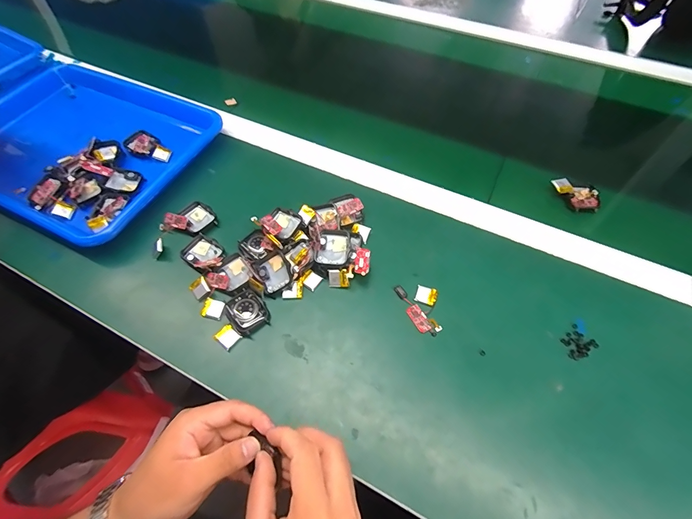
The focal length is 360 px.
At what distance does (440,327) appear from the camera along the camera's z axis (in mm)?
366

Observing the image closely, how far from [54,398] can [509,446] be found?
2.228 feet

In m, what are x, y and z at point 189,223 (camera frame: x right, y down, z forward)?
(-0.188, -0.043, 0.432)

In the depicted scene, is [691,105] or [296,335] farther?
[691,105]

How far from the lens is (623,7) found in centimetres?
66.0

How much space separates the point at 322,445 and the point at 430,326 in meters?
0.160

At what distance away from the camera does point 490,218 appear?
43.4 cm

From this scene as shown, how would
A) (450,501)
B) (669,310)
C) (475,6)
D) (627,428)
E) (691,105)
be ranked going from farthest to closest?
(475,6)
(691,105)
(669,310)
(627,428)
(450,501)

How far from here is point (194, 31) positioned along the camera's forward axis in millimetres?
1341

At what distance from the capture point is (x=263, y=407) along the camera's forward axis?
32.8cm

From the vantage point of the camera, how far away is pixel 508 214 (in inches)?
17.10

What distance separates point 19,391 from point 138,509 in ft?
1.436

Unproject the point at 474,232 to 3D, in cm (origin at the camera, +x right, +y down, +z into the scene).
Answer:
(15.3, -3.2, 42.9)

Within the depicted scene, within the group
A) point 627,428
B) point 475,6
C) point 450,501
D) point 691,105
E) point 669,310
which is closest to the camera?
point 450,501

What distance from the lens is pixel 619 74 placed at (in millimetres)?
693

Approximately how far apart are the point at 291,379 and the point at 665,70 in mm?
772

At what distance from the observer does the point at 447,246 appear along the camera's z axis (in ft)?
1.380

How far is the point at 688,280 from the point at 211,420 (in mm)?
499

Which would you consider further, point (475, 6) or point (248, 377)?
point (475, 6)

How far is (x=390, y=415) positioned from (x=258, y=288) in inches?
7.12

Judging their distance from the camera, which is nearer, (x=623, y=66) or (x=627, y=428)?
(x=627, y=428)

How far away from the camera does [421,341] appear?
0.361m

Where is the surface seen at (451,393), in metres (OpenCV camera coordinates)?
(0.098, 0.125, 0.337)
